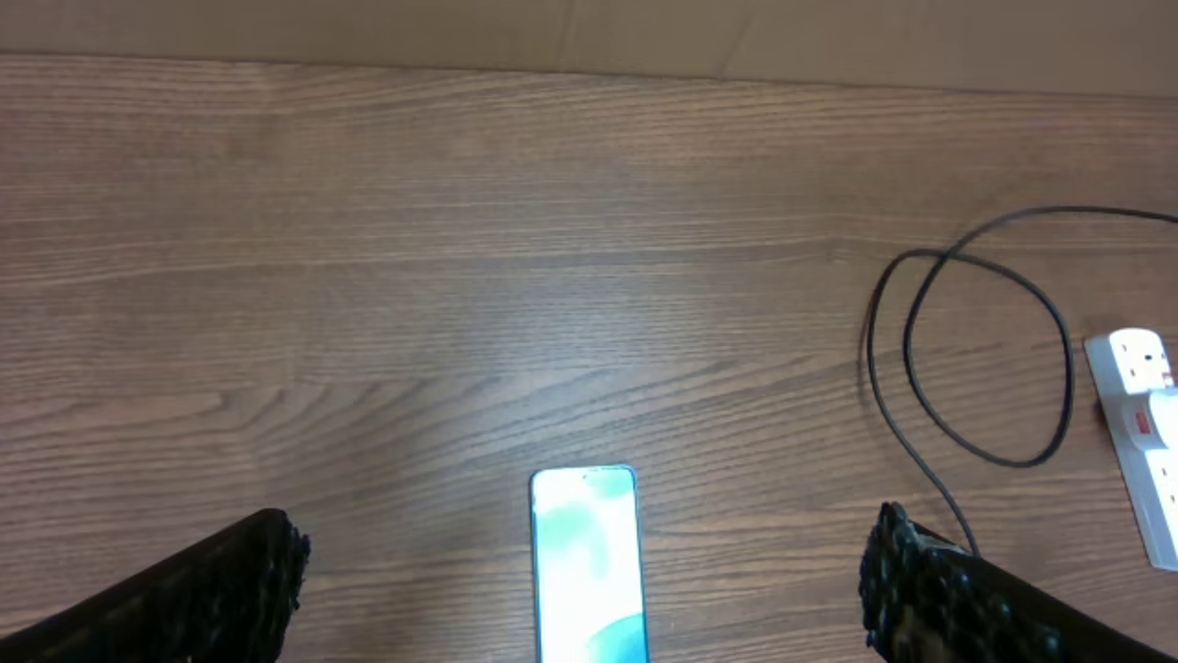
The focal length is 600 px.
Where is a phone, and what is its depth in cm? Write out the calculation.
Position in the image: (589, 571)
Edge pixels: (534, 567), (641, 562)
Size in the image = √((641 − 534)² + (567 − 562)²) = 107 px
Real size ≈ 7.6 cm
Distance = focal length × real size ÷ size in the image = 600 × 7.6 ÷ 107 = 42.6 cm
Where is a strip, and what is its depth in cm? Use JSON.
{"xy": [1140, 477], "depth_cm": 52.1}
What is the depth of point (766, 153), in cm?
53.5
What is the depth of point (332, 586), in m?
0.391
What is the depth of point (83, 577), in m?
0.366
